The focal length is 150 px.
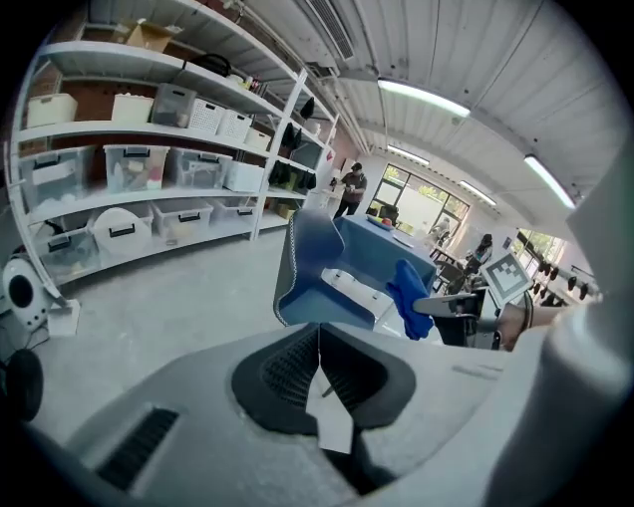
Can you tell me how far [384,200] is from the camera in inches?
196.99

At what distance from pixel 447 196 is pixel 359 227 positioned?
5650mm

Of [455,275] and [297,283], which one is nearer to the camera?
[297,283]

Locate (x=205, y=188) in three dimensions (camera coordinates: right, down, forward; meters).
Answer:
(-0.876, -0.508, 0.972)

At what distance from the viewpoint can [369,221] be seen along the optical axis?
1.05m

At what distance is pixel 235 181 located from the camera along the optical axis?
1.11m

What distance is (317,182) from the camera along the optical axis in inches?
95.02

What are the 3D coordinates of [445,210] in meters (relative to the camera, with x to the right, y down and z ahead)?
(4.501, -1.493, 4.235)

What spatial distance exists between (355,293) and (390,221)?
2.858 ft

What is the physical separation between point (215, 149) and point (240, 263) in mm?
1182

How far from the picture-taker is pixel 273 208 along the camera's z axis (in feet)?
7.87

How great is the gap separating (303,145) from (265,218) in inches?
52.90

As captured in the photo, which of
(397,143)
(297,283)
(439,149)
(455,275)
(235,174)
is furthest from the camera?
(397,143)

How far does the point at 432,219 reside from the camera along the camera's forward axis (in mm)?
4492

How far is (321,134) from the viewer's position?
1942mm

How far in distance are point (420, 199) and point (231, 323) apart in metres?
5.98

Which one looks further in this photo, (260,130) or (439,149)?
(439,149)

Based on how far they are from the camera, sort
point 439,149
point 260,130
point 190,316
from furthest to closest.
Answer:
1. point 439,149
2. point 260,130
3. point 190,316

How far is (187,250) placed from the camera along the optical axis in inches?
46.50

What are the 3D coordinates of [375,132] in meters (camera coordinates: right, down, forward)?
(1.517, -3.139, 3.132)

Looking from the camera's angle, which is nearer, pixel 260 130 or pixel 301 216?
pixel 301 216

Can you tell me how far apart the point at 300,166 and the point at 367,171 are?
13.534 feet

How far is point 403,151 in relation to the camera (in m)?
3.19
